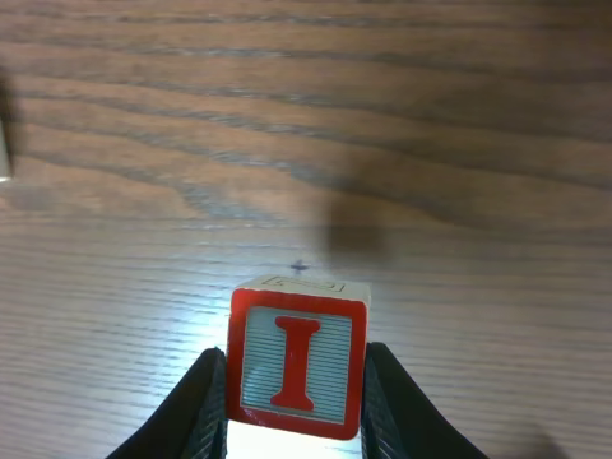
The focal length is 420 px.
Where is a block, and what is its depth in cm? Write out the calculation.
Location: (297, 324)
Edge pixels: (228, 349), (362, 362)
Size in the image = sqrt((362 - 228)^2 + (362 - 349)^2) = 135 px
True size ≈ 2.7 cm
Depth = focal length * true size / size in the image = 420 * 2.7 / 135 = 8.4 cm
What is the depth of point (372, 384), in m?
0.076
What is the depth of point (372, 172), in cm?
15.0
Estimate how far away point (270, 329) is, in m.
0.084
